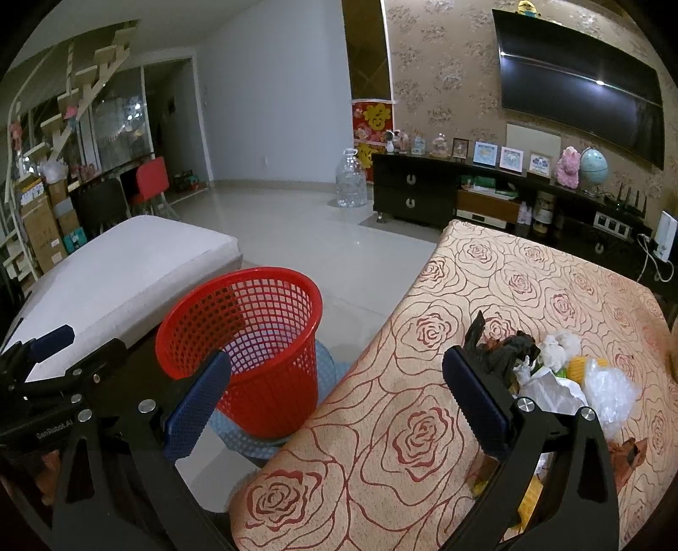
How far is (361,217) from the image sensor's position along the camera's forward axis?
1714 mm

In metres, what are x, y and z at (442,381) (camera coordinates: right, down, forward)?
(0.118, 0.114, 0.259)

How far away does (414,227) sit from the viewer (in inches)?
60.16

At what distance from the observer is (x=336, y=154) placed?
2027 mm

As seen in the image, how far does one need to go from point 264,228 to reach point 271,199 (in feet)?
2.232

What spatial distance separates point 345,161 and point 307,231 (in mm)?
636

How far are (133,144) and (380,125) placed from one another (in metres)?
2.997

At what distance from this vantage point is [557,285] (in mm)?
368

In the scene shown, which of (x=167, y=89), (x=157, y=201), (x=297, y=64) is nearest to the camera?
(x=297, y=64)

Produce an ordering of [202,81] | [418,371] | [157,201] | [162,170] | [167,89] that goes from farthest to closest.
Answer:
1. [167,89]
2. [202,81]
3. [157,201]
4. [162,170]
5. [418,371]

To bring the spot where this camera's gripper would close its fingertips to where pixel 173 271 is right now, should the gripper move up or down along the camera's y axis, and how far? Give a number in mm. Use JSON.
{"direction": "up", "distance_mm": 52}

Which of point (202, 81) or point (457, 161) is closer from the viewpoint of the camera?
point (457, 161)

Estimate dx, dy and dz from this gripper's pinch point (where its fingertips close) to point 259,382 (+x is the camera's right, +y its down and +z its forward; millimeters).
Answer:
(-70, 56, 86)

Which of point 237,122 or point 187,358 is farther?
point 237,122

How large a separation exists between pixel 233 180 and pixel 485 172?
2944 millimetres

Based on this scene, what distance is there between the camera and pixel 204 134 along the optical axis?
290.2 centimetres

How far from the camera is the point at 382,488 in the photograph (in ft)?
0.556

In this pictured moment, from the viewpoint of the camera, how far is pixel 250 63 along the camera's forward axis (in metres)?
1.905

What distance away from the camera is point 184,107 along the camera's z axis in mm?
2796

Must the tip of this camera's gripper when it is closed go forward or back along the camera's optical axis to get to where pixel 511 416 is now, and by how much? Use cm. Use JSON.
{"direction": "back", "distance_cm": 7.0}

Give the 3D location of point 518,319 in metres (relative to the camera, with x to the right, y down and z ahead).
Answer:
(0.269, 0.060, 0.317)

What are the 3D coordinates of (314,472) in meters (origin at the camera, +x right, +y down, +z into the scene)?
(-0.020, 0.173, 0.187)

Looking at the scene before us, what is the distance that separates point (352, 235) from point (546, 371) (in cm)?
134.7

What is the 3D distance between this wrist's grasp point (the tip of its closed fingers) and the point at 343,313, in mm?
843

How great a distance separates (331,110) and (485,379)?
2.235m

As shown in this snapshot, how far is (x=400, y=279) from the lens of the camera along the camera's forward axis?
1112 millimetres

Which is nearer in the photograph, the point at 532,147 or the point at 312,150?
the point at 532,147
